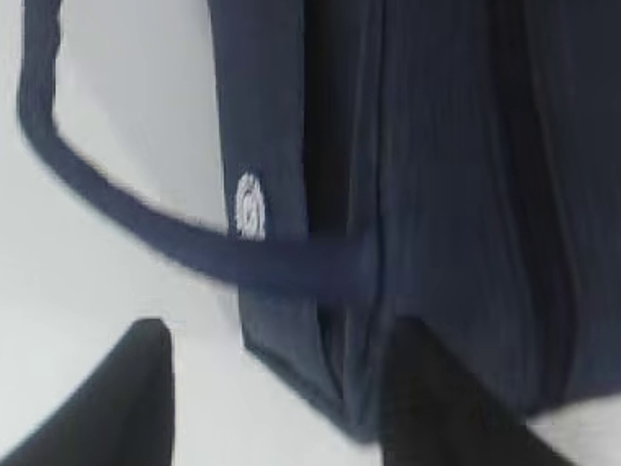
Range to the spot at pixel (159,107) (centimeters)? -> 35.8
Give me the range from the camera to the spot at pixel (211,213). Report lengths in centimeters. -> 36.6
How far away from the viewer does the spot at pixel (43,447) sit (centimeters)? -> 8.4
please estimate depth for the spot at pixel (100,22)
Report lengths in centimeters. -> 35.1
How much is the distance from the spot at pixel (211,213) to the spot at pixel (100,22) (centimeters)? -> 10.0
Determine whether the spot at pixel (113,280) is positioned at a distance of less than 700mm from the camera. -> yes
